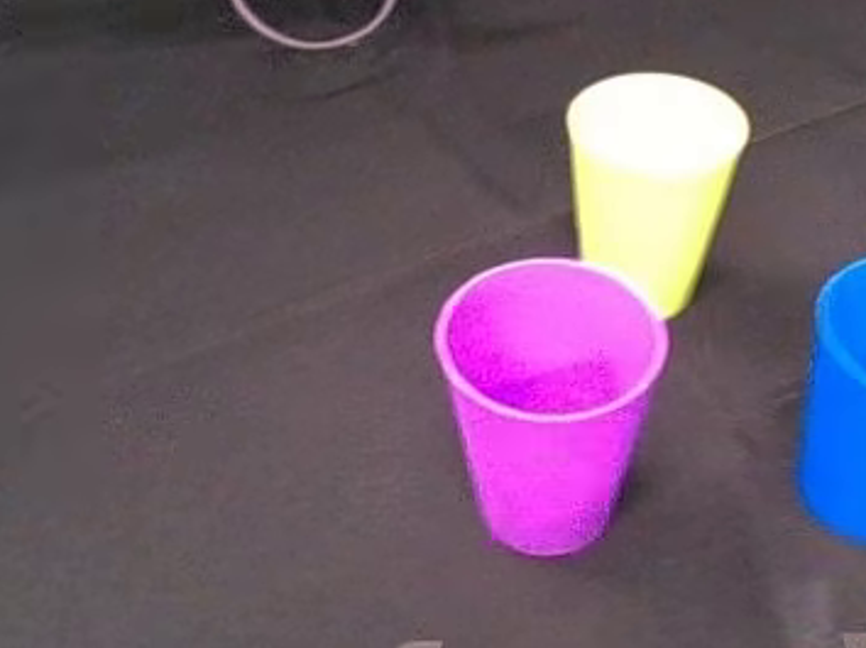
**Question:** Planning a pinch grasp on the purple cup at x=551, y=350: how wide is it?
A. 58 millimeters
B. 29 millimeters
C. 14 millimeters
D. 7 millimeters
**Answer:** A

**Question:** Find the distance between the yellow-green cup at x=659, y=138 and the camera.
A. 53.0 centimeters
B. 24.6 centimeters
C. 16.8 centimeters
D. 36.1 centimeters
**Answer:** D

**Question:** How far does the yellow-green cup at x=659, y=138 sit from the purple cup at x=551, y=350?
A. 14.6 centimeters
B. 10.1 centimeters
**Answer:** B

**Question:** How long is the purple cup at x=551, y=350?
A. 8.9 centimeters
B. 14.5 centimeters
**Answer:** A

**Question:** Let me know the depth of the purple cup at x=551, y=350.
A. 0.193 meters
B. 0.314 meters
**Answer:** B

